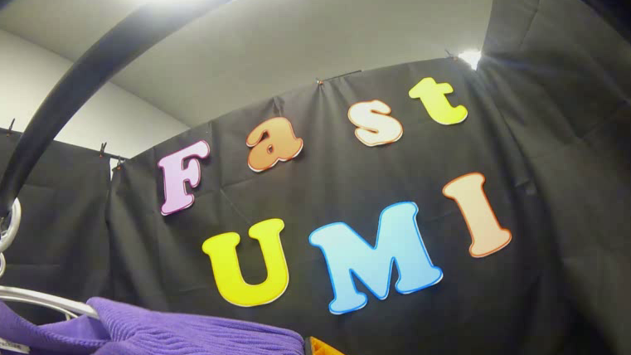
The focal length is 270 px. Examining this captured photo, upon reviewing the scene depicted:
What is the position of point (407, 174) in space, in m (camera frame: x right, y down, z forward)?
(0.308, -0.018, 0.857)

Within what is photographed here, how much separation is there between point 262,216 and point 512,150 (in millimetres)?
954

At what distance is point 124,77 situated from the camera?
79.03 inches

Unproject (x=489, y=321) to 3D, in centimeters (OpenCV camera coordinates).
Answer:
(56.6, 47.9, 58.8)

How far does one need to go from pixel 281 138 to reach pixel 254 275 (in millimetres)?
591

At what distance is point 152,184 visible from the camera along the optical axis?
1080mm

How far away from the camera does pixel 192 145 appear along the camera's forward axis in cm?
112.0

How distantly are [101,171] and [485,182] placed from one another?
186.0cm

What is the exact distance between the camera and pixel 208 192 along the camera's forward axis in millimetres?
999

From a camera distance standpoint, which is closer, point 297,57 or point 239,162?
point 239,162

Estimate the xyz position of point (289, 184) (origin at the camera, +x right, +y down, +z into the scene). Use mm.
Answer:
(-90, 27, 935)

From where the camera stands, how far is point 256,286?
783mm

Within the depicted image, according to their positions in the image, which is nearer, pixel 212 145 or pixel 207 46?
pixel 212 145

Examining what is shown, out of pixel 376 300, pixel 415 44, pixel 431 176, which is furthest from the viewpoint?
pixel 415 44

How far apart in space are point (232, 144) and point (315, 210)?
0.498m

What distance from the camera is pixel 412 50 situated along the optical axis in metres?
2.512

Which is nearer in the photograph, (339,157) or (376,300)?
(376,300)

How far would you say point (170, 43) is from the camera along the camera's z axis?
73.21 inches

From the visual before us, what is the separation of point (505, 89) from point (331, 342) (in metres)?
1.180

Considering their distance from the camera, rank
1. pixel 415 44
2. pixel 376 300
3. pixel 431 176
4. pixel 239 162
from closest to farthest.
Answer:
pixel 376 300
pixel 431 176
pixel 239 162
pixel 415 44

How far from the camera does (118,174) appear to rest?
3.847 ft

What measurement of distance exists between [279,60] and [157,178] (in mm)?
1955

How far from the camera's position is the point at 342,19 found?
81.82 inches
